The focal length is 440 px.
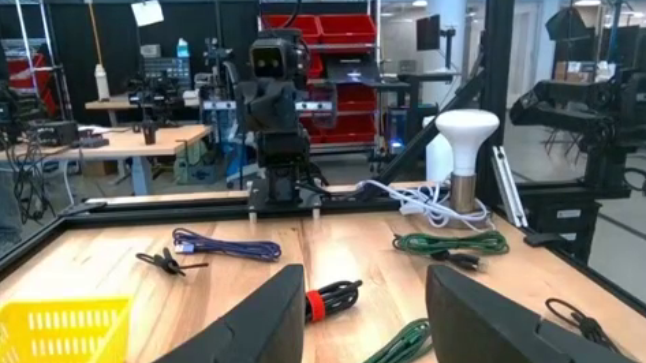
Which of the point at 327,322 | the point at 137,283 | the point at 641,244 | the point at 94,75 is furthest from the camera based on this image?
the point at 94,75

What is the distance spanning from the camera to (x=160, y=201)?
0.813 meters

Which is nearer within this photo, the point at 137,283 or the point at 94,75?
the point at 137,283

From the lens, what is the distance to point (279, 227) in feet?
2.333

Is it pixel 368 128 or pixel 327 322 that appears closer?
pixel 327 322

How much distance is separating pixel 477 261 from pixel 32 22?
5.161m

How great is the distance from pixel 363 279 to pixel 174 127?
2.084 metres

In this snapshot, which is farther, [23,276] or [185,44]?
[185,44]

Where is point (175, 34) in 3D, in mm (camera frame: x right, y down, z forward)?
(-1485, -1472, 4564)

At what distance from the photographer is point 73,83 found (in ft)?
14.732

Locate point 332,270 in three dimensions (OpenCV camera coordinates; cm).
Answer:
(1.2, 11.4, 55.6)

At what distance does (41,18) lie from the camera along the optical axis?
4401mm

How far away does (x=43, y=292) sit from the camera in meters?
0.522

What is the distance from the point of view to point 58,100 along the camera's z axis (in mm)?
4498

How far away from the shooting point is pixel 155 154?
1808 mm

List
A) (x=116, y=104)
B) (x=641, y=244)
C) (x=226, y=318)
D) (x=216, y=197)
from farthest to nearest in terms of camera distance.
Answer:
(x=116, y=104) → (x=641, y=244) → (x=216, y=197) → (x=226, y=318)

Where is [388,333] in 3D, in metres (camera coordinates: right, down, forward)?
(0.063, 0.148, 0.419)

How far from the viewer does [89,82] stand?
14.782 feet

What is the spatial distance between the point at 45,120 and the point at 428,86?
2724mm

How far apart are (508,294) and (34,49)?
203.12 inches

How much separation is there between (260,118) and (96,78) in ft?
15.010

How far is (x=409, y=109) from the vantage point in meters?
3.606

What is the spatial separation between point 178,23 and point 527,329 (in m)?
4.996
